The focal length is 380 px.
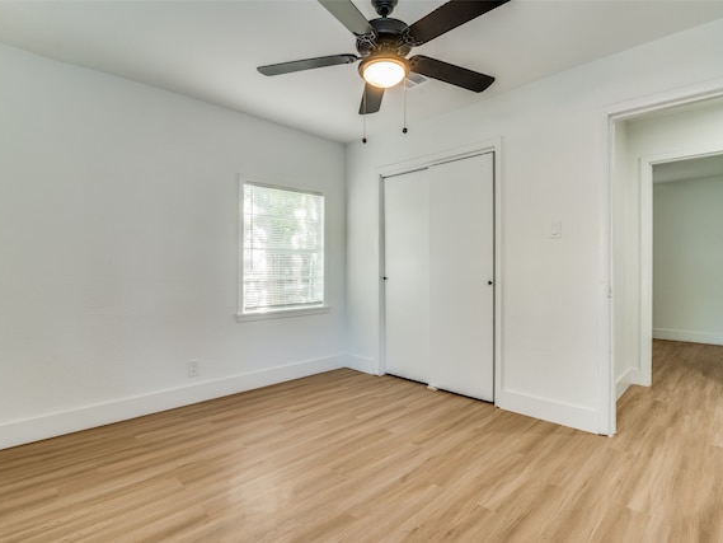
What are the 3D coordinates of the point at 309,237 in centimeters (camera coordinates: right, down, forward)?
(-57, -38, 413)

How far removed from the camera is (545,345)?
287cm

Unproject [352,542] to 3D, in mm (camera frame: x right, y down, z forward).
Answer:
(-37, 1152, 1603)

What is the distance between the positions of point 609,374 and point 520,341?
64cm

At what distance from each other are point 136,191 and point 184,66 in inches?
39.9

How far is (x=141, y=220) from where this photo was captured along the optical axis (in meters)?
3.02

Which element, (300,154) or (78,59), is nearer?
(78,59)

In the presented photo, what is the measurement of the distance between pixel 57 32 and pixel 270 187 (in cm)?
184

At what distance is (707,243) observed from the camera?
18.2 ft

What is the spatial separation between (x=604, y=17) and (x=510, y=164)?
1.11m

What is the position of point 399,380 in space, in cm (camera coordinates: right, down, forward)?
(40, 114, 392)

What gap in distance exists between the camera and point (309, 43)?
7.86 feet

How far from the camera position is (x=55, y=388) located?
2.64 meters

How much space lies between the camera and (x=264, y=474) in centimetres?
215

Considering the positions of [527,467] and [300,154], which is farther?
[300,154]

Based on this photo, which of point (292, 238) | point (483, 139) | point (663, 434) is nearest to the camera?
point (663, 434)

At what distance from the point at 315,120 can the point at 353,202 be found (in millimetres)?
1034

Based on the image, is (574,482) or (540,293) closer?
(574,482)

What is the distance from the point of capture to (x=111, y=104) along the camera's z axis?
9.41ft

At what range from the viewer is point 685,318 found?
19.0 ft

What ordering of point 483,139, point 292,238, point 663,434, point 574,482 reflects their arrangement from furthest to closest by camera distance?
point 292,238 → point 483,139 → point 663,434 → point 574,482

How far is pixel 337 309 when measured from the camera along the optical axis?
440 cm

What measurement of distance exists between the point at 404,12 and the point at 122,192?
2.39 metres
